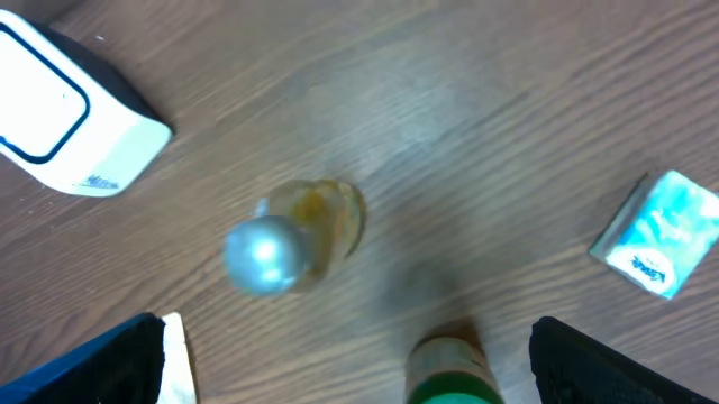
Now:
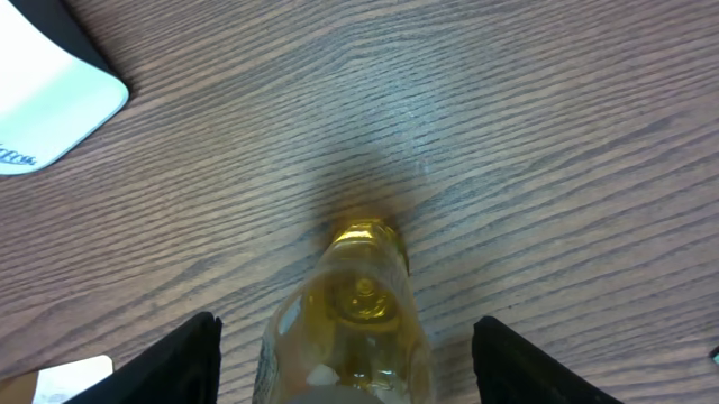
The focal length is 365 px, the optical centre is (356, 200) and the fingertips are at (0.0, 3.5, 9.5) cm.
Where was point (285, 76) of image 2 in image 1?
[270, 105]
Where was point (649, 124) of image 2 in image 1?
[515, 96]
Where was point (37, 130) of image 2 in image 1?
[120, 164]
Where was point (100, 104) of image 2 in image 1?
[155, 142]
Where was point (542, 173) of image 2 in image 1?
[449, 141]
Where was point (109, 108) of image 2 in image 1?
[160, 145]
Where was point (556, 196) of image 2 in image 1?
[461, 155]
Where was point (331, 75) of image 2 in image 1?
[299, 100]
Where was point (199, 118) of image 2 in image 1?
[218, 141]
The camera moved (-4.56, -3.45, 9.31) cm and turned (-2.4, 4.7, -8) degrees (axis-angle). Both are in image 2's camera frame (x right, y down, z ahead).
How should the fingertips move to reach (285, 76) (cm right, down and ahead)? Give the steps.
Match in image 1: (270, 105)
Lens distortion: small
With the camera's turn undone = (270, 105) rotated by (2.4, -4.7, 8) degrees = (252, 73)
Disparity in x = 252 - 285 = -33 px
Pixels from centre = 252 - 356 = -104 px
Depth = (focal length * move right - pixels from centre * move ahead) / disparity = (365 * (-4.56) - (-104) * 9.31) / (-33) = (-1664.4 - (-968.24)) / (-33) = -696.16 / (-33) = 21.1 cm
Right of the camera = (x - centre x) * depth / focal length = (285 - 356) * 21.1 / 365 = -4.1 cm
Down from the camera = (y - centre y) * depth / focal length = (76 - 200) * 21.1 / 365 = -7.2 cm
Offset = (right, down, depth) - fingertips = (-4.1, -7.2, 21.1) - (0.0, 3.5, 9.5) = (-4.1, -10.7, 11.6) cm
Between the fingers? no
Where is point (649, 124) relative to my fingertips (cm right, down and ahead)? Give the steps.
Match in image 1: (515, 96)
Lens distortion: small
With the camera's turn undone = (515, 96) rotated by (2.4, -4.7, 8) degrees = (496, 104)
Disparity in x = 496 - 649 = -153 px
Pixels from centre = 496 - 356 = 140 px
Depth = (focal length * move right - pixels from centre * move ahead) / disparity = (365 * (-4.56) - 140 * 9.31) / (-153) = (-1664.4 - 1303.4) / (-153) = -2967.8 / (-153) = 19.4 cm
Right of the camera ~ 15.8 cm
Down from the camera ~ -4.1 cm
Offset = (right, down, depth) - fingertips = (15.8, -4.1, 19.4) - (0.0, 3.5, 9.5) = (15.8, -7.6, 9.9) cm
Between the fingers? no
